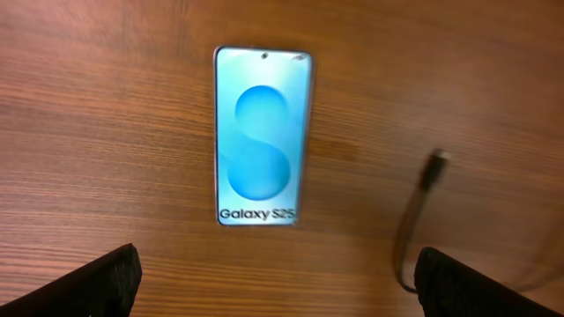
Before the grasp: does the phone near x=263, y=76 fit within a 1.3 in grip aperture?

no

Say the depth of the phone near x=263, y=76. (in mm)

Roughly 202 mm.

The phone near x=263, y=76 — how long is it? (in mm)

141 mm.

